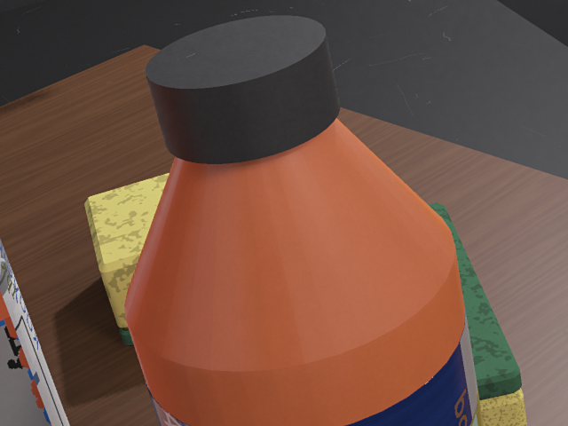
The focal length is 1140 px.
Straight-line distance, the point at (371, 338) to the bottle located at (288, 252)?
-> 1.9cm.
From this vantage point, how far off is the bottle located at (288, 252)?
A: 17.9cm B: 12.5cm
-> A
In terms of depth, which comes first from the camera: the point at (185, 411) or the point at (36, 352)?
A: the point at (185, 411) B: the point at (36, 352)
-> A
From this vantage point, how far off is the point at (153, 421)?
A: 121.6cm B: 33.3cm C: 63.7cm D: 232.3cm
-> B
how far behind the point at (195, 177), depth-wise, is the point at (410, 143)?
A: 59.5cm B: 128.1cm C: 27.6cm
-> C
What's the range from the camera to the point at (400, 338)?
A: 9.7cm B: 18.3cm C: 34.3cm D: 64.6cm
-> B
